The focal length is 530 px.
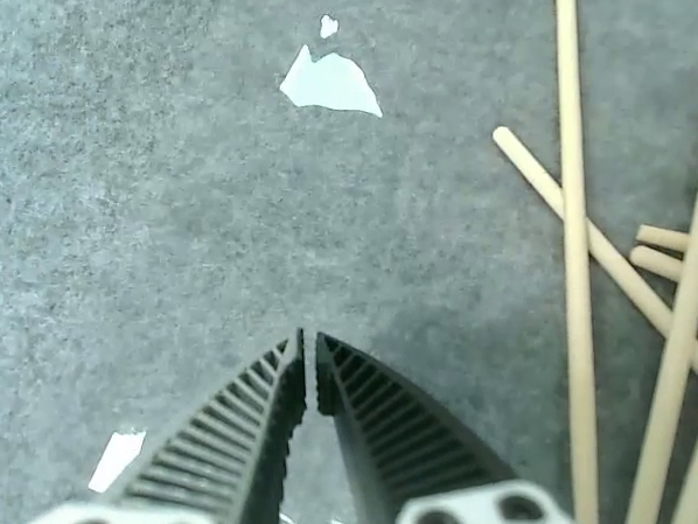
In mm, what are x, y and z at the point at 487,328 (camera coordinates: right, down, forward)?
(37, 18, 141)

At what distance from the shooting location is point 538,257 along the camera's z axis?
0.142 m

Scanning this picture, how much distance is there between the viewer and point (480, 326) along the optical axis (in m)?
0.141

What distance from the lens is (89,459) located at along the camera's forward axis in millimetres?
153

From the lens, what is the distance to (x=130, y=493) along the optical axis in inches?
3.17

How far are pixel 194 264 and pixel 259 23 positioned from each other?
8.1 cm

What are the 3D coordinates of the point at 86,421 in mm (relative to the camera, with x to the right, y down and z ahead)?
(-77, 47, 156)

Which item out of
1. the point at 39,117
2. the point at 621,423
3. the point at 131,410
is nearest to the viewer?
the point at 621,423

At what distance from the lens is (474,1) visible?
16.0 centimetres

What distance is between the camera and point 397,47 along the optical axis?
161 millimetres

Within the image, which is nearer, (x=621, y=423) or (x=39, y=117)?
(x=621, y=423)

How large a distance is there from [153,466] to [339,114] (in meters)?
0.112

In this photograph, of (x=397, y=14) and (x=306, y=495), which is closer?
(x=306, y=495)

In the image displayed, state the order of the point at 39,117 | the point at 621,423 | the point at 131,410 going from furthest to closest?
the point at 39,117 > the point at 131,410 > the point at 621,423

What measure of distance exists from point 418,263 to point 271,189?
0.164 ft

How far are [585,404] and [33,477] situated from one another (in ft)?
0.512

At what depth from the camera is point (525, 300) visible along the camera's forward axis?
14.1 cm

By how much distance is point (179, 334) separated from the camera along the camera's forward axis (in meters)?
0.156

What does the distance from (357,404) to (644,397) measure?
78 millimetres

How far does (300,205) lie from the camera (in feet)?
0.516

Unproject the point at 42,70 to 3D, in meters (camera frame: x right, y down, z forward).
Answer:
(-0.108, -0.067, 0.185)

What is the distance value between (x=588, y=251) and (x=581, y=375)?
0.033 metres
